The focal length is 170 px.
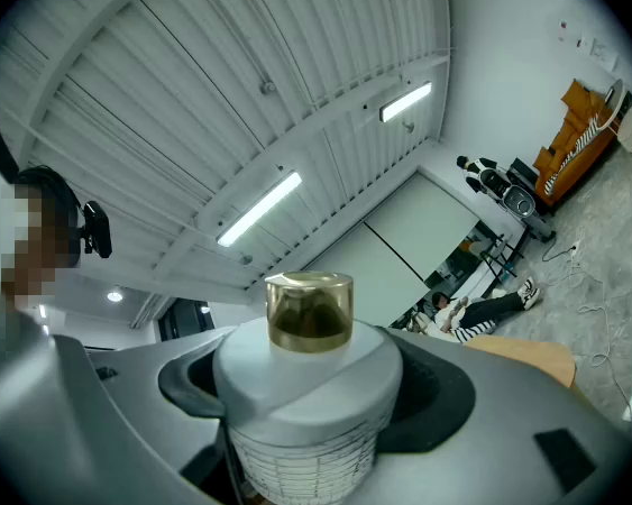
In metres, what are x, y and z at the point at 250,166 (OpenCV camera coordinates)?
(-0.675, -0.892, 1.564)

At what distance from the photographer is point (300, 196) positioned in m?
2.395

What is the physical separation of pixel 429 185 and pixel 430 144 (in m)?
1.064

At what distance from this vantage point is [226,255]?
241.8 cm

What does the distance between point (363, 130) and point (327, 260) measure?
2343mm

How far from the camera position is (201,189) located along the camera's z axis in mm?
1485

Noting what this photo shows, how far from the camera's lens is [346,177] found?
8.649 ft

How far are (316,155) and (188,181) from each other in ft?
5.001

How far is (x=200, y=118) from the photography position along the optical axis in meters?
1.005

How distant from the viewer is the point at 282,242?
298.6 centimetres

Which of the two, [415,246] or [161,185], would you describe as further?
[415,246]

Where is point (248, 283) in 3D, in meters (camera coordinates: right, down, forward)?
(-1.398, 0.652, 3.349)

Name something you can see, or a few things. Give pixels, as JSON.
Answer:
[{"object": "container", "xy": [307, 429]}]

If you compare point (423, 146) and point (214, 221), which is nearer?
point (214, 221)

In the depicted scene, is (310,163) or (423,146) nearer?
(310,163)

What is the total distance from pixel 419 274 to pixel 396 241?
27.86 inches

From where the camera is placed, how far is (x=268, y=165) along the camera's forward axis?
1.602 m

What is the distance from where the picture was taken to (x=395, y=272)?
282.5 centimetres
